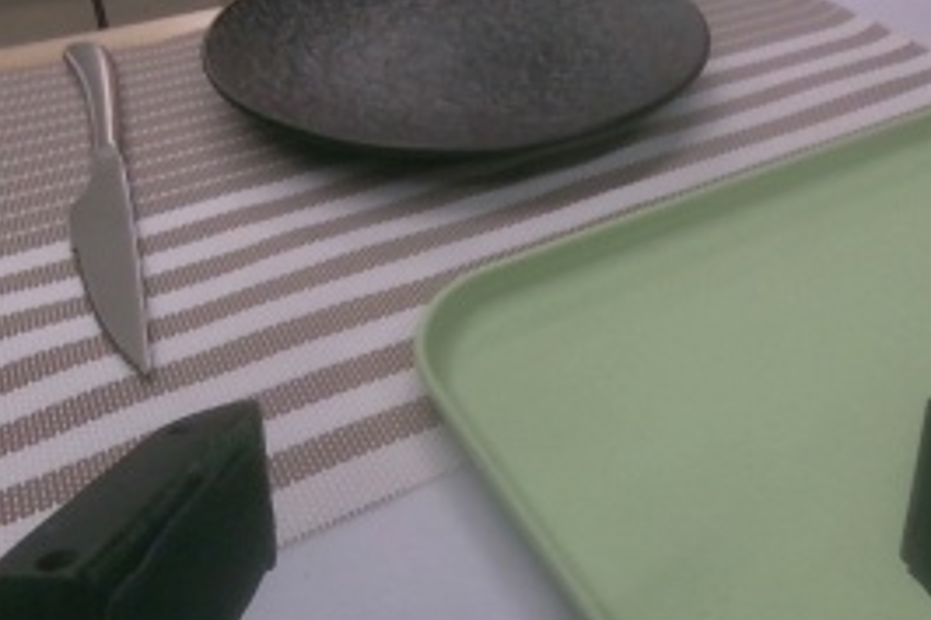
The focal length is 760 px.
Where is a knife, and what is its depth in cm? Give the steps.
Position in the image: (103, 232)
Edge pixels: (71, 213), (130, 206)
Size in the image = √((130 − 71)² + (213 − 206)²) = 59 px
Real size ≈ 2.0 cm
Depth = focal length × real size ÷ size in the image = 760 × 2.0 ÷ 59 = 25.8 cm
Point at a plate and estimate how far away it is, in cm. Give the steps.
Position in the image: (386, 61)
Edge pixels: (204, 63), (705, 63)
Size in the image = 705 − 204 = 501 px
Real size ≈ 19.4 cm
Depth = focal length × real size ÷ size in the image = 760 × 19.4 ÷ 501 = 29.4 cm
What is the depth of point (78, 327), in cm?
22.3
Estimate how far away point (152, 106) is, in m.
0.31
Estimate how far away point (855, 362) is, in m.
0.21
